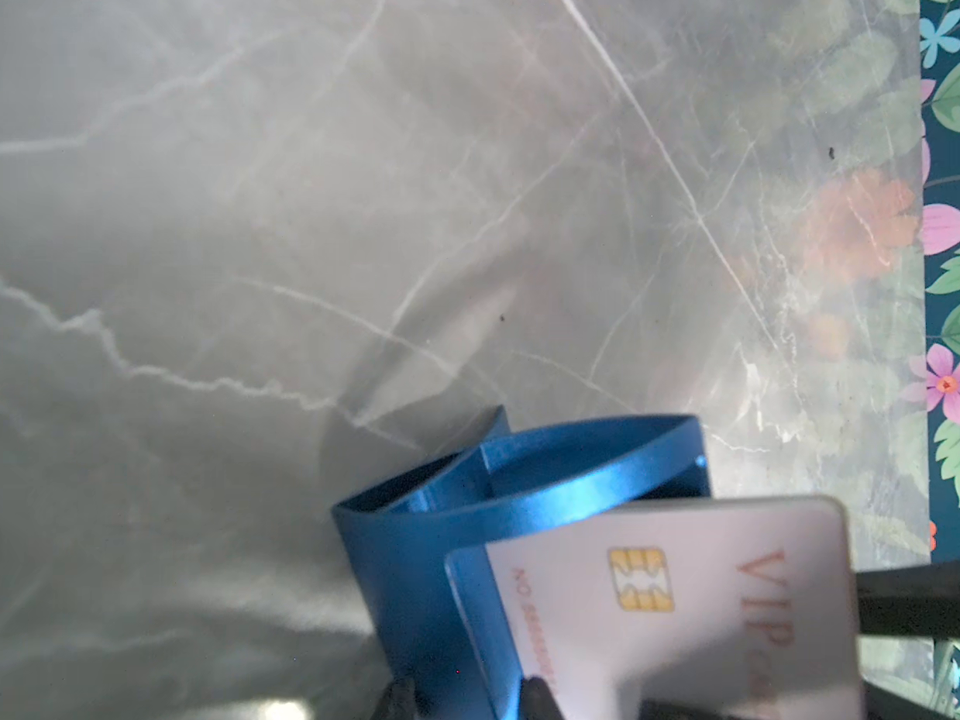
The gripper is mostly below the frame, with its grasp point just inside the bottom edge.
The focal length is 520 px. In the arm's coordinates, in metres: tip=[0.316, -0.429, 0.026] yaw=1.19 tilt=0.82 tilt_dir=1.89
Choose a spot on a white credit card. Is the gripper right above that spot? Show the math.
White credit card: pixel (693, 599)
Spot straight below the gripper: (431, 686)
Offset right in the picture ≈ 0.014 m
Offset up in the picture ≈ 0.023 m
Picture right, in the arm's axes = (cos(yaw), sin(yaw)) = (cos(1.19), sin(1.19)) = (0.372, 0.928)
Picture up, in the arm's axes = (-sin(yaw), cos(yaw)) = (-0.928, 0.372)
Move = offset right × picture right + offset up × picture up = 0.014 × (0.372, 0.928) + 0.023 × (-0.928, 0.372) = (-0.016, 0.022) m
Goal = tip + move = (0.316, -0.429) + (-0.016, 0.022) = (0.300, -0.407) m
Length of the move = √((-0.016)² + 0.022²) = 0.027 m
Lined up (within 0.02 m)? 0.027 ≥ 0.02, so no
